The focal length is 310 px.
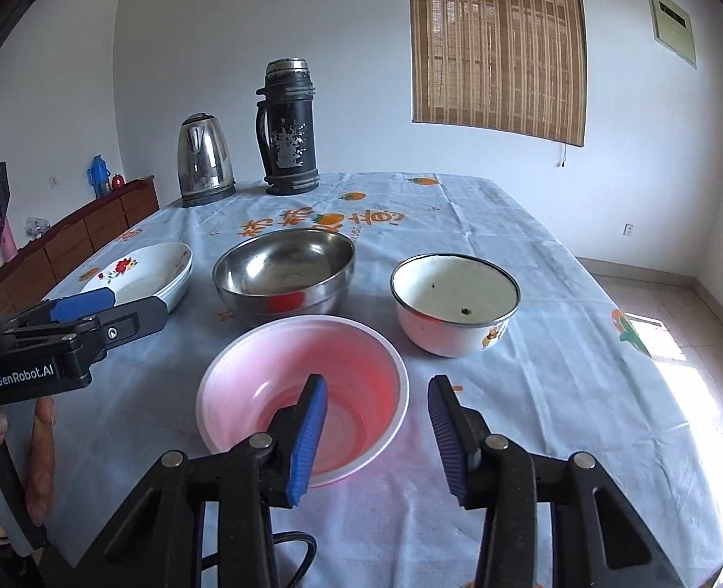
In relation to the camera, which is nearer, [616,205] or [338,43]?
[338,43]

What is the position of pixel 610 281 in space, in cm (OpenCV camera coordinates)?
(193.4, -11.4, 179.2)

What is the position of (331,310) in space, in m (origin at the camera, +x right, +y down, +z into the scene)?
(-0.024, 0.013, 0.249)

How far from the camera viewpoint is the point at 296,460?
72 mm

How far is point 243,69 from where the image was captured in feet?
5.039

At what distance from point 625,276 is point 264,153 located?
2.676 metres

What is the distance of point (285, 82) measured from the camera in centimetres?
53.2

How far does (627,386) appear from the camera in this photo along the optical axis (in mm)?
179

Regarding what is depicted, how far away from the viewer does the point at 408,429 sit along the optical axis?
0.588 ft

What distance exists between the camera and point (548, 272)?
1.113 feet

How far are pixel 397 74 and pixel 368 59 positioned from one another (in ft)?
0.655

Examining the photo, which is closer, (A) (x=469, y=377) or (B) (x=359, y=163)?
(A) (x=469, y=377)

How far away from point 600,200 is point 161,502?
2.449m

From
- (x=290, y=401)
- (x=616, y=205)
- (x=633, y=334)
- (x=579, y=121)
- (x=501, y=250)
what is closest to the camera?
(x=290, y=401)

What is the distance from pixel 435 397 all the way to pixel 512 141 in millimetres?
2009

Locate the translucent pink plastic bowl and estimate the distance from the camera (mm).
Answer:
(256, 371), 188 mm

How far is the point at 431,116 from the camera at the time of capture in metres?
1.632

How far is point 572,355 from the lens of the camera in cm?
21.9
